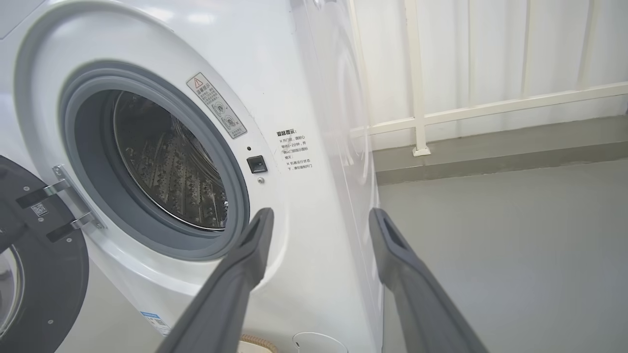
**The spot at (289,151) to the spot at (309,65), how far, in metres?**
It's about 0.084 metres.

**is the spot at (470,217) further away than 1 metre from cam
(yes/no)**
no

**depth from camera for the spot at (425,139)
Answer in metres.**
The depth is 0.941 metres.

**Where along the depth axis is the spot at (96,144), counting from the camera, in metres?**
That's 0.394 metres.

